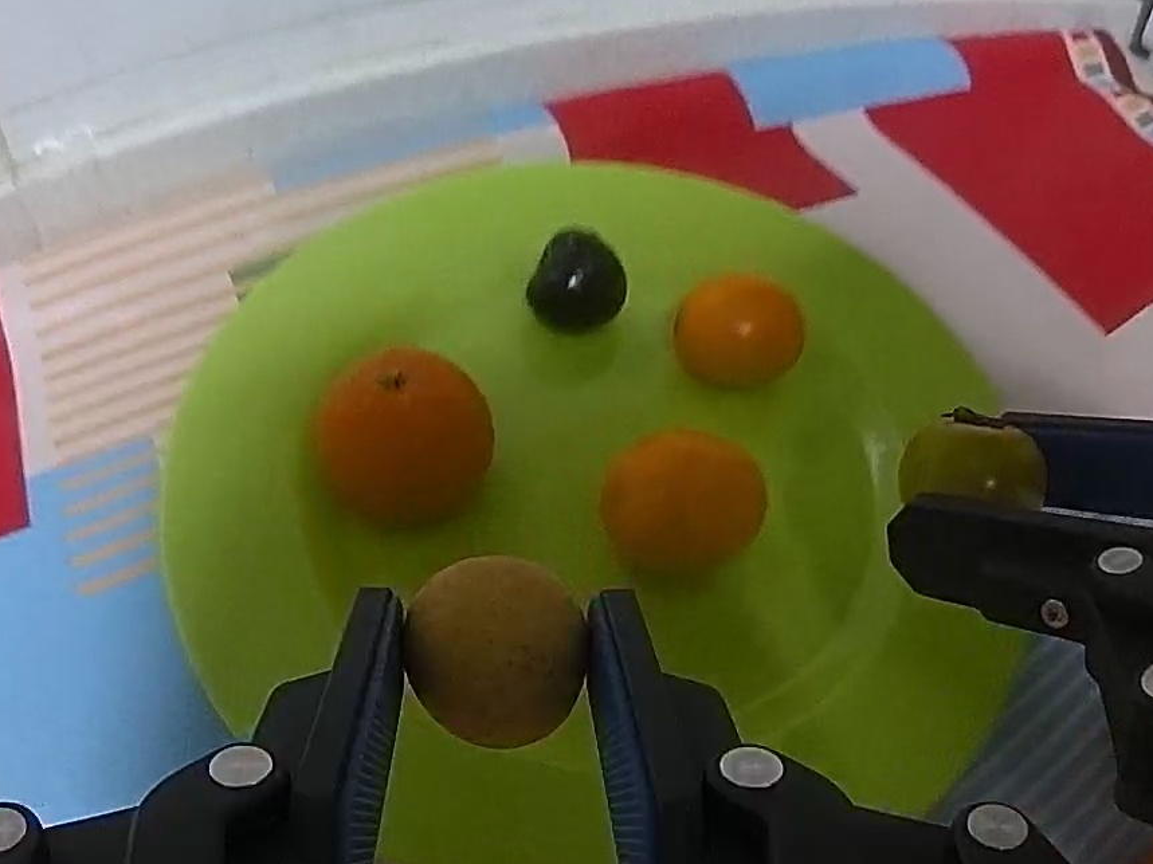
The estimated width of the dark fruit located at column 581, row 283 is 27 mm.
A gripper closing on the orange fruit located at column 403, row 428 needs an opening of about 39 mm.
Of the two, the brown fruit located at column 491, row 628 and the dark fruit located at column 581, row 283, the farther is the dark fruit.
